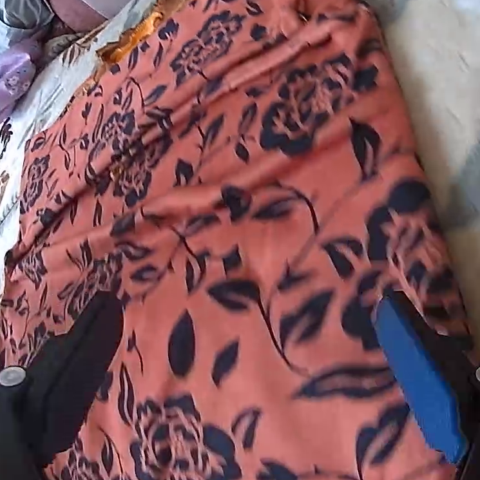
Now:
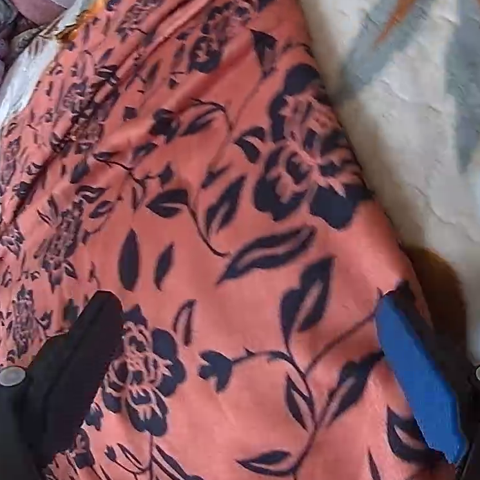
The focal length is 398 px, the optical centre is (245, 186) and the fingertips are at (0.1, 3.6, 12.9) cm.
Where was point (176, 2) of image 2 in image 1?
[249, 52]
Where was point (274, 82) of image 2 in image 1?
[377, 190]
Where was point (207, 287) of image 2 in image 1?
[277, 398]
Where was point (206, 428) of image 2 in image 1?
out of view
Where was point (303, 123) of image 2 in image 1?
[411, 251]
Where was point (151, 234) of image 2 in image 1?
[211, 324]
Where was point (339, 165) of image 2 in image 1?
[448, 311]
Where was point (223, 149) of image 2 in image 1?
[307, 251]
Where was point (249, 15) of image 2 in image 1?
[342, 92]
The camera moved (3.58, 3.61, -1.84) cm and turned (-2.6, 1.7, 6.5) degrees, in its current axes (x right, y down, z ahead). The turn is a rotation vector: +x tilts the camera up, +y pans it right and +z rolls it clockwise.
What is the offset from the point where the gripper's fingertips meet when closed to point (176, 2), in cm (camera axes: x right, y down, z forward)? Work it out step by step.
In image 1: (249, 52)
Lens distortion: too large to triangulate
Depth by eye ≈ 27.1 cm
Right of the camera ≈ -5.2 cm
Down from the camera ≈ -13.7 cm
Offset = (right, down, depth) - fingertips = (-5.2, -13.7, 27.1) - (0.1, 3.6, 12.9) = (-5.3, -17.3, 14.2) cm
Between the fingers? no
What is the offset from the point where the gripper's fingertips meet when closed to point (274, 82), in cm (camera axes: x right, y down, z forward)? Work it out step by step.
In image 1: (377, 190)
Lens distortion: small
Without the rotation = (377, 190) rotated by (2.6, -1.7, -6.5) degrees = (363, 158)
Shift in x = 363 - 274 = 89 px
Pixels from centre = 363 - 245 = 118 px
Depth = (focal length · move right - pixels from centre · move ahead) / shift = (398 · 3.58 - 118 · (-1.84)) / 89 = (1424.84 - (-217.12)) / 89 = 1641.96 / 89 = 18.4 cm
Right of the camera ≈ 1.4 cm
Down from the camera ≈ -5.0 cm
Offset = (right, down, depth) - fingertips = (1.4, -5.0, 18.4) - (0.1, 3.6, 12.9) = (1.3, -8.6, 5.5) cm
Between the fingers? no
